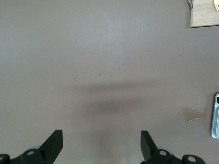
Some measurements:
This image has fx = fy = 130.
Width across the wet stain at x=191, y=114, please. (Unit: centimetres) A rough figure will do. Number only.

6

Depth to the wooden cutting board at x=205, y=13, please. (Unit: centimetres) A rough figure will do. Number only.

47

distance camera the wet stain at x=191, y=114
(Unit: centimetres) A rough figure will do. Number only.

56

